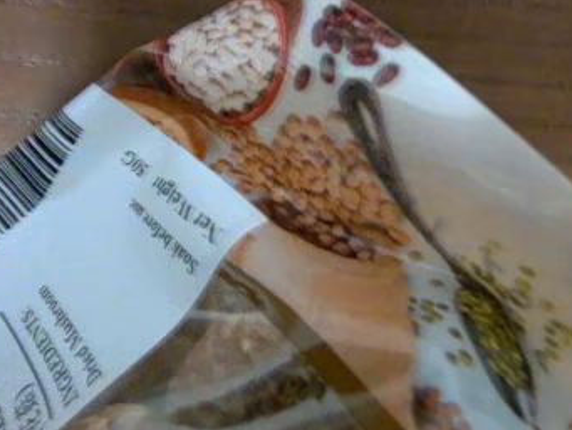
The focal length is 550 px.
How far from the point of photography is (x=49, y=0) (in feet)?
0.325

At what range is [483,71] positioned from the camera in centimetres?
9.9

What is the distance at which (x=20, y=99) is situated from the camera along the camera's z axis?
0.343 feet

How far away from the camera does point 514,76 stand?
0.099 metres

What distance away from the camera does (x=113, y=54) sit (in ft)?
0.333

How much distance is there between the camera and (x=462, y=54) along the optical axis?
0.324ft

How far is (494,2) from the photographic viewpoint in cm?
9.6

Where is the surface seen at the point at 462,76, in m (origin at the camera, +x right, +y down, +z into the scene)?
(0.033, -0.026, 0.100)

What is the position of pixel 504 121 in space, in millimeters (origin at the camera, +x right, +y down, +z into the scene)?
(42, -18, 102)

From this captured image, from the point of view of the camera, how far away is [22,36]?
10.1cm

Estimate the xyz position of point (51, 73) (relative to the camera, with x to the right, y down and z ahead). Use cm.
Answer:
(-4.3, -2.6, 10.3)

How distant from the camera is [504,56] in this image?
3.88 inches
